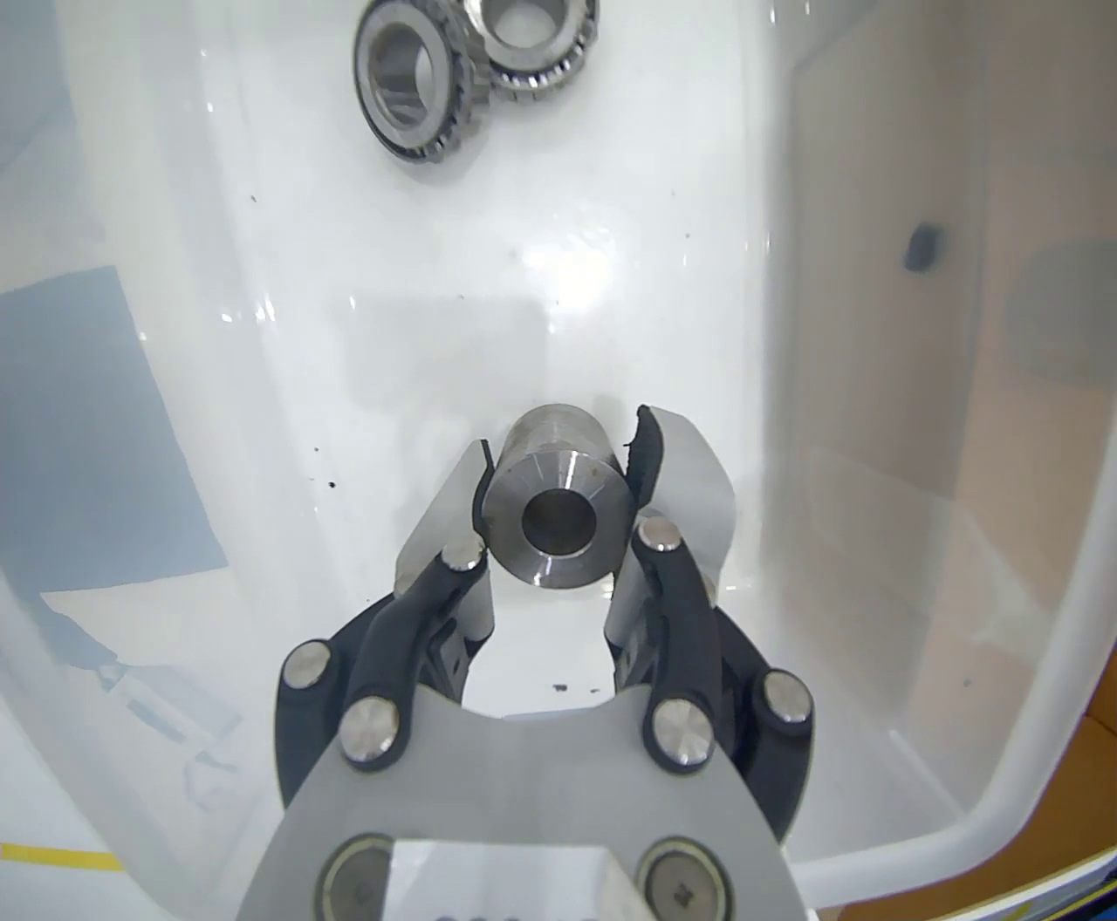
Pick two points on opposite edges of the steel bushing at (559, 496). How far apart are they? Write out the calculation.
Physical size ≈ 3.5 cm
Endpoints: (484, 496), (631, 496)
Apparent size = 631 - 484 = 147 px
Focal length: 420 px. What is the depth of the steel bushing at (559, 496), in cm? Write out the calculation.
Depth = focal length · physical size / apparent size = 420 · 3.5 / 147 = 10.0 cm
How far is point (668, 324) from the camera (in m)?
0.138
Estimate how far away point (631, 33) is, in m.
0.114
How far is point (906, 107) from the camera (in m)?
0.078
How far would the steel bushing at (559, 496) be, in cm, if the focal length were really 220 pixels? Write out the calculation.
Depth = focal length · physical size / apparent size = 220 · 3.5 / 147 = 5.2 cm
